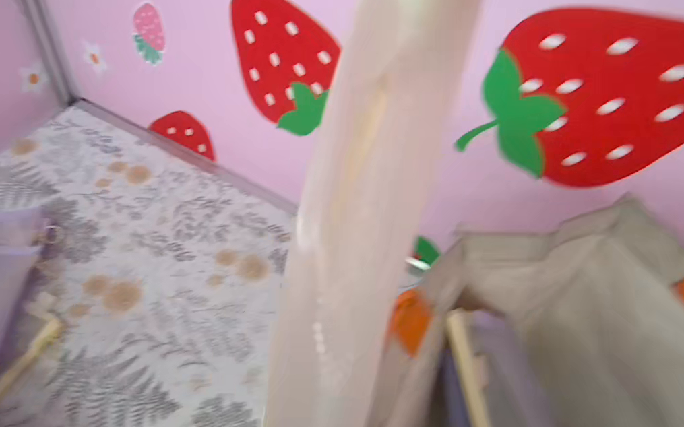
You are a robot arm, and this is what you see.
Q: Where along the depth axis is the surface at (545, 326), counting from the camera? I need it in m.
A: ~0.499 meters
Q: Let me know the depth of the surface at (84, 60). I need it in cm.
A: ~77.0 centimeters
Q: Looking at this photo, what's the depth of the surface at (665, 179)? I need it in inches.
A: ~18.0 inches
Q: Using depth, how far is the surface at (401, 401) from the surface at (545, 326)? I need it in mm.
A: ~230 millimeters
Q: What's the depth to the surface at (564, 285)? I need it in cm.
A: ~45.0 centimeters
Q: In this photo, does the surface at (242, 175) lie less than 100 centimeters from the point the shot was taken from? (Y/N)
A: Y
